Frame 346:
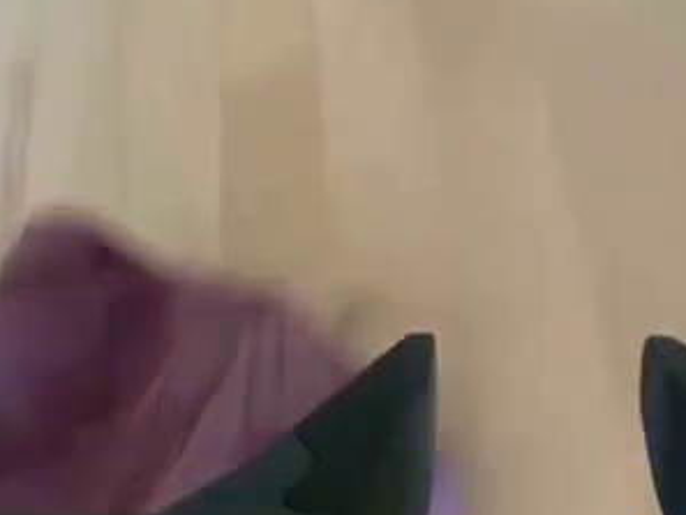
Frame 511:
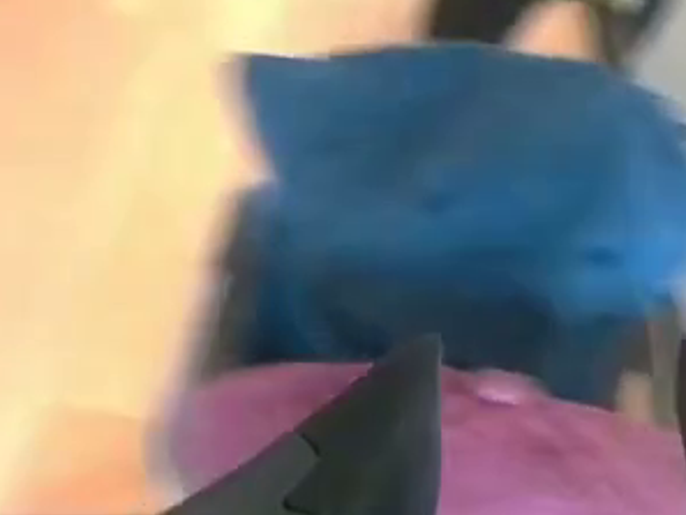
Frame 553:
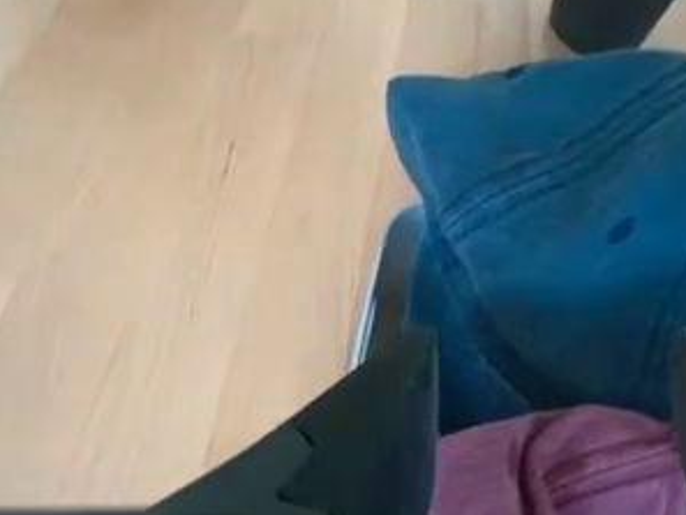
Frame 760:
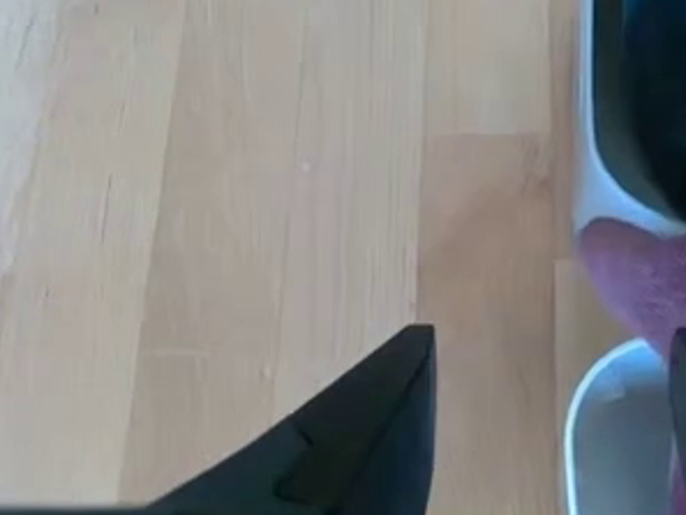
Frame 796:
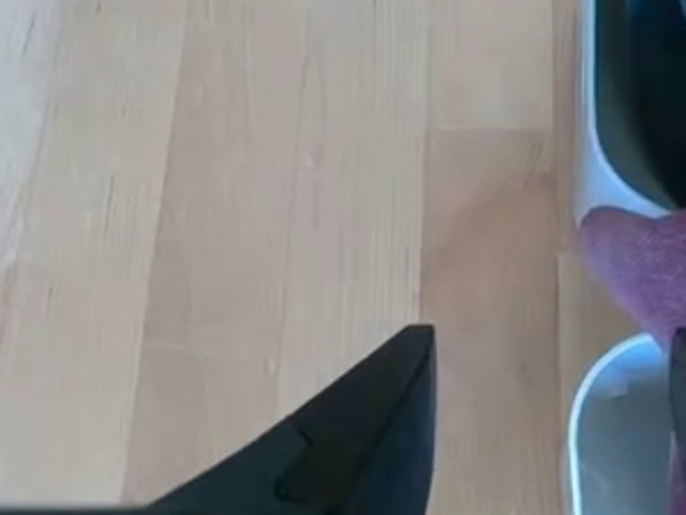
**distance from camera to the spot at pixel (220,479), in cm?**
The depth of the spot at pixel (220,479) is 6.8 centimetres.

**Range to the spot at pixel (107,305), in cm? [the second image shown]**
The distance from the camera to the spot at pixel (107,305) is 35.7 centimetres.

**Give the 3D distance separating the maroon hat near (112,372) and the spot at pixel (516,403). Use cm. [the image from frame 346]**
From the maroon hat near (112,372) to the spot at pixel (516,403) it is 13.7 centimetres.

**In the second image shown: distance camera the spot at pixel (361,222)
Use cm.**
Measured from the camera, the spot at pixel (361,222) is 26.0 centimetres away.

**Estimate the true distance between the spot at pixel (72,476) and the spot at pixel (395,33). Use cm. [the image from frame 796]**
The segment joining the spot at pixel (72,476) and the spot at pixel (395,33) has a length of 19.4 centimetres.

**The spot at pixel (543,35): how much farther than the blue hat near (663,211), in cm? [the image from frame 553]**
The depth gap between the blue hat near (663,211) and the farther spot at pixel (543,35) is 30.2 centimetres.

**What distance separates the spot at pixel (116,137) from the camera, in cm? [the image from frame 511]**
The distance from the camera to the spot at pixel (116,137) is 41.3 centimetres.

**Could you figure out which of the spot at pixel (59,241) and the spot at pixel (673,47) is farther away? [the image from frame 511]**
As for the spot at pixel (59,241) and the spot at pixel (673,47), the farther away is the spot at pixel (673,47).

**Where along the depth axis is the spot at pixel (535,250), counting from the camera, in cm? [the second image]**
The camera's distance to the spot at pixel (535,250) comes out to 24.5 centimetres.

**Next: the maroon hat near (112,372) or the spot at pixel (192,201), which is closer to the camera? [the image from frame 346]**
The nearer to the camera, of the maroon hat near (112,372) and the spot at pixel (192,201), is the maroon hat near (112,372).

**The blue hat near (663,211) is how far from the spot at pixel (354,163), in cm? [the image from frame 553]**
The real-world distance between the spot at pixel (354,163) and the blue hat near (663,211) is approximately 23.4 centimetres.

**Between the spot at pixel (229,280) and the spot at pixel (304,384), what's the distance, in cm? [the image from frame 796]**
Straight-line distance, the spot at pixel (229,280) to the spot at pixel (304,384): 4.6 centimetres.

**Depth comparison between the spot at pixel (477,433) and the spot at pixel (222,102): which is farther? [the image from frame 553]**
Measured from the camera, the farther of the spot at pixel (477,433) and the spot at pixel (222,102) is the spot at pixel (222,102).

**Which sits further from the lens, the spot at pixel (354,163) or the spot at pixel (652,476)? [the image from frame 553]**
Ranking the spot at pixel (652,476) and the spot at pixel (354,163) by depth, the farther comes out as the spot at pixel (354,163).

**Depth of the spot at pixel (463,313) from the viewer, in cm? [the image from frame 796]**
The spot at pixel (463,313) appears at a camera distance of 25.8 centimetres.

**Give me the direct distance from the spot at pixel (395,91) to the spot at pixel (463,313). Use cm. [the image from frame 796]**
From the spot at pixel (395,91) to the spot at pixel (463,313) it is 8.9 centimetres.

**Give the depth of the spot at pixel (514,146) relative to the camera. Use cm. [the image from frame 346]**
The range from the camera to the spot at pixel (514,146) is 29.1 centimetres.

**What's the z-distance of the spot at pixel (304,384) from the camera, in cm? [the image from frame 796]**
Looking through the camera, the spot at pixel (304,384) is about 25.9 centimetres away.

